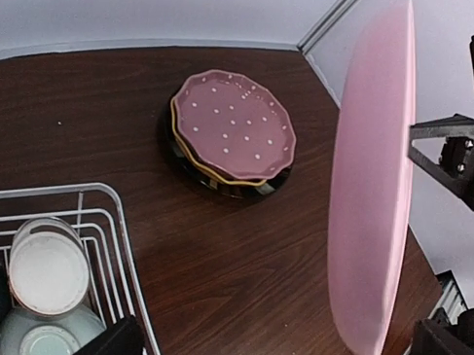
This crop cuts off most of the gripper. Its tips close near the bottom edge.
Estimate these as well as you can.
- gripper pushed 14 inches where it points... still short of the dish rack at pixel <2, 206>? Return a boolean.
- false
- Say whether the arm needs to shift left or right to align with the dish rack at pixel <2, 206>.
- left
- From fingertips to the plate at pixel <231, 119>, what's the distance?
- 16.4 inches
